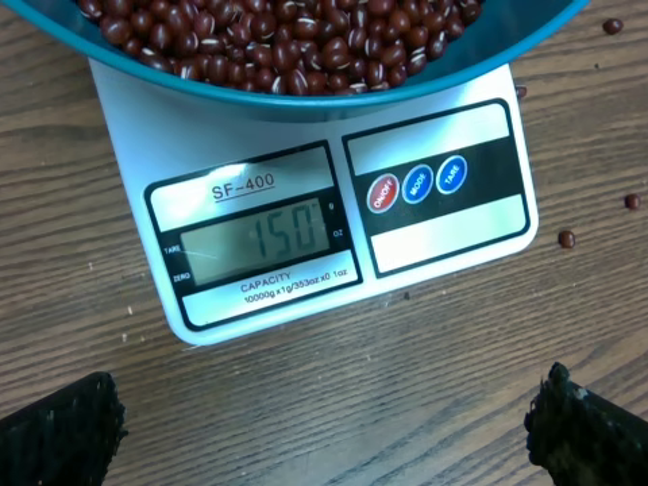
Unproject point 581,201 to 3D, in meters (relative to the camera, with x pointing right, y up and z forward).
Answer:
(0.118, 0.019, 0.196)

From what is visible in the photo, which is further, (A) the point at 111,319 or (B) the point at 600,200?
(B) the point at 600,200

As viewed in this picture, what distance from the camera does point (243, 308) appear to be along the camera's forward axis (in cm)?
16.5

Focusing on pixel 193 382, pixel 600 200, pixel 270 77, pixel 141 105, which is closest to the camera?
pixel 270 77

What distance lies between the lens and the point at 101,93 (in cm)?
15.3

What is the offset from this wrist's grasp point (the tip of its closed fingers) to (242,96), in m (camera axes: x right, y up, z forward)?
(-0.016, 0.060, -0.017)

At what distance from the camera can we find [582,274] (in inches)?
7.68

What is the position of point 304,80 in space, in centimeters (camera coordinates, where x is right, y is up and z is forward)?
(-0.5, 4.6, 12.4)

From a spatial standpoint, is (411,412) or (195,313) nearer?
(195,313)

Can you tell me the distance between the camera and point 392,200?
6.61 inches

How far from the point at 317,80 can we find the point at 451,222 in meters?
0.079

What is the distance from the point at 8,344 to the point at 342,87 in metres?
0.157

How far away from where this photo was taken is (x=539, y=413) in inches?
3.62

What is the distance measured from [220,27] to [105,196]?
0.283 ft

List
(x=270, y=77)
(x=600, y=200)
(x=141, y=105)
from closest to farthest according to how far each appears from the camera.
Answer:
1. (x=270, y=77)
2. (x=141, y=105)
3. (x=600, y=200)

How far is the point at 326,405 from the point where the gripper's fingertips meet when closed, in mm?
93

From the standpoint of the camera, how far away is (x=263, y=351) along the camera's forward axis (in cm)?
18.0

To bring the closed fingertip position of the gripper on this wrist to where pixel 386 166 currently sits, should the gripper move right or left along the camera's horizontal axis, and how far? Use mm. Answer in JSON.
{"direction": "right", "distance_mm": 22}

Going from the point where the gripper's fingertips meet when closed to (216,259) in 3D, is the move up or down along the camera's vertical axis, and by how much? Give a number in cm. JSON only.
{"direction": "up", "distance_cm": 2.8}

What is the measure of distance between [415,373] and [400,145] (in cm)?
9.6

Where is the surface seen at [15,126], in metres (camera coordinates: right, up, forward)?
(-0.118, 0.045, 0.171)

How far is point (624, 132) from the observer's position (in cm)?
19.9

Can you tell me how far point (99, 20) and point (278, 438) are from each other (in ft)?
0.518

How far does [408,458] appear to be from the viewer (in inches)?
7.29

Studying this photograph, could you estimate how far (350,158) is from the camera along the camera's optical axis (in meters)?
0.164

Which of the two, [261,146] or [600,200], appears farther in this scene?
[600,200]

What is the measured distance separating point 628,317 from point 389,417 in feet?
0.396
